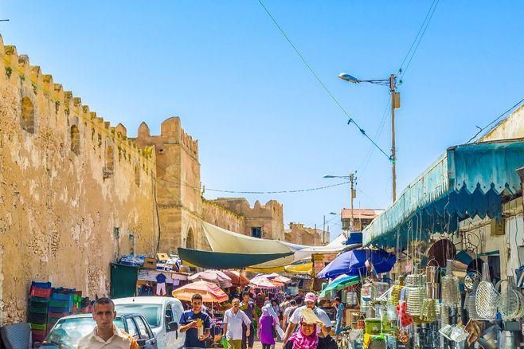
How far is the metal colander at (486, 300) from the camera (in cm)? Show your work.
Edge pixels: (487, 280), (485, 319)
True size ≈ 39.1 cm
Apparent size = sqrt((487 - 485)^2 + (319 - 280)^2) = 39 px
Focal length ≈ 660 px
Depth = focal length * true size / apparent size = 660 * 39.1 / 39 = 661.7 cm
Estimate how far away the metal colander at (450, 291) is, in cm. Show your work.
Edge pixels: (449, 274), (451, 308)
True size ≈ 38.2 cm
Apparent size = sqrt((451 - 449)^2 + (308 - 274)^2) = 34 px
Depth = focal length * true size / apparent size = 660 * 38.2 / 34 = 741.5 cm
